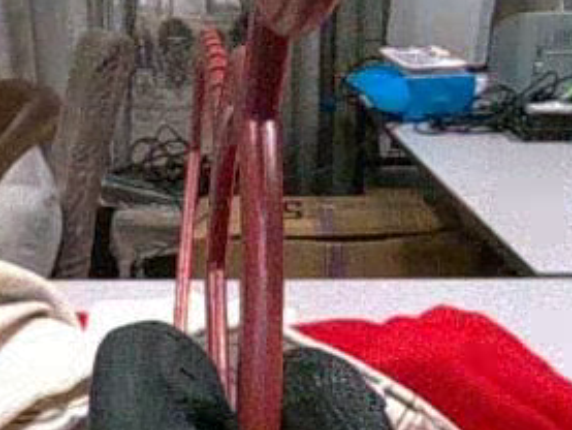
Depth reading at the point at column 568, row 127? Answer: 51.4 in.
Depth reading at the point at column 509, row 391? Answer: 11.6 in.
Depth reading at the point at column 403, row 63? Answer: 58.8 in.
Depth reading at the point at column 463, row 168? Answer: 44.7 in.
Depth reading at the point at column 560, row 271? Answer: 30.1 in.
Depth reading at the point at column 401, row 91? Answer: 57.2 in.
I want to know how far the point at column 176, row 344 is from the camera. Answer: 3.2 in.
